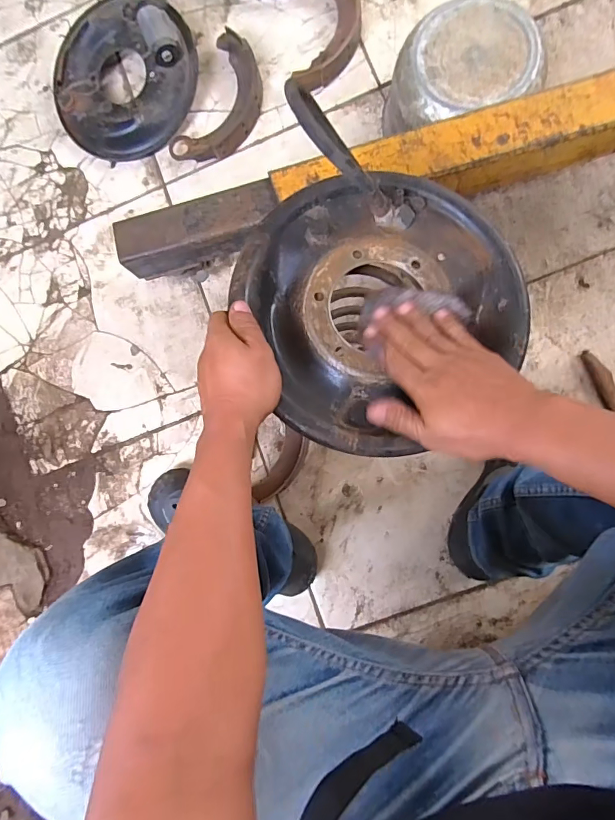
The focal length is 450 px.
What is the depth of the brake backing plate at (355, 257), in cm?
41.1
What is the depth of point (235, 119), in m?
0.76
